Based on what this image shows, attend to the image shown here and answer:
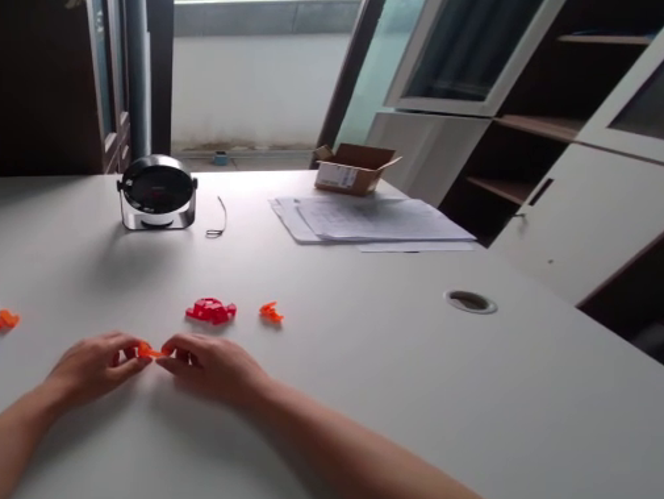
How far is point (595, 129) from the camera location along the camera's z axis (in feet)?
6.05

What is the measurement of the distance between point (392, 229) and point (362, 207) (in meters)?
0.12

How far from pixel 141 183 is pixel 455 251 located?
0.61 m

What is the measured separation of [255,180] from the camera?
3.689ft

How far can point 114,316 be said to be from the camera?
0.53 m

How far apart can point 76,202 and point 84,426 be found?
708 mm

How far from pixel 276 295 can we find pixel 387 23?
79.66 inches

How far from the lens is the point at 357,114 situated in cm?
235.8

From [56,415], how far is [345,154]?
37.66 inches

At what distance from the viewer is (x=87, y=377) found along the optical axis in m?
0.37

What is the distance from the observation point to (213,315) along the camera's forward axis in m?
0.57

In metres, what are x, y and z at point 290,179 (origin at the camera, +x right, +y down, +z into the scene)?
(-0.106, -0.247, 1.161)

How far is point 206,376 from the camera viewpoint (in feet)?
1.42

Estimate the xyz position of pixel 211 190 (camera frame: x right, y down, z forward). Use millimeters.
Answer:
(-276, -196, 1007)

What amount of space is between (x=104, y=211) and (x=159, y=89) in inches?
55.34

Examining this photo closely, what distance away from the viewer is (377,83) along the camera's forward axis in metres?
2.23

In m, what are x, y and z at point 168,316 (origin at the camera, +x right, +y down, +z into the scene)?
(-0.218, 0.127, 0.556)

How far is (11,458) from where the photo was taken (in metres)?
0.28
